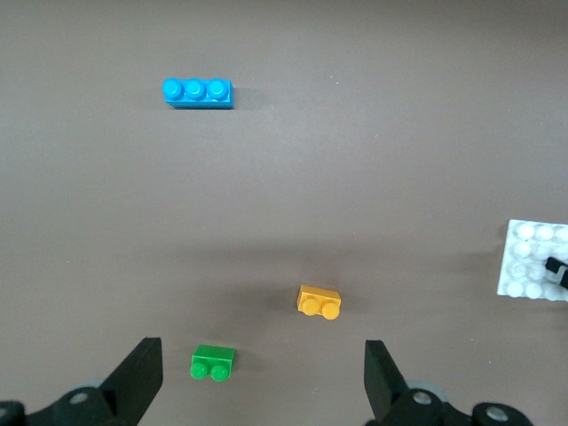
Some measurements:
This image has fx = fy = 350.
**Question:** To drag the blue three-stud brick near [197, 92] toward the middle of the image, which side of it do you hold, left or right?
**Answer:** Right

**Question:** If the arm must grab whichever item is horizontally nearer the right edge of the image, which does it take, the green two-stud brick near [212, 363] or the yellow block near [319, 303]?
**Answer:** The yellow block

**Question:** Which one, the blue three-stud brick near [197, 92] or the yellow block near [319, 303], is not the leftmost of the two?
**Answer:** The yellow block

